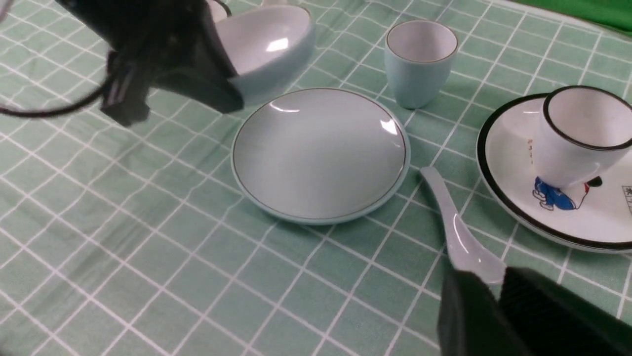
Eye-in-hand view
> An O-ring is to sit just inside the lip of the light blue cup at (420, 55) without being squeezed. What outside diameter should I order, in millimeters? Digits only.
67
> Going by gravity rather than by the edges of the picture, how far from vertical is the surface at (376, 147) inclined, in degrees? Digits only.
77
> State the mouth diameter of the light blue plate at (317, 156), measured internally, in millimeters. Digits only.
161
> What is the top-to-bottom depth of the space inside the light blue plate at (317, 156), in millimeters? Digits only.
13
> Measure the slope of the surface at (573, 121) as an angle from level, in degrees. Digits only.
16
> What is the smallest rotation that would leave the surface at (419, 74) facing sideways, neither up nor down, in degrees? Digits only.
13
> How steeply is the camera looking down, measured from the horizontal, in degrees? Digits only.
52
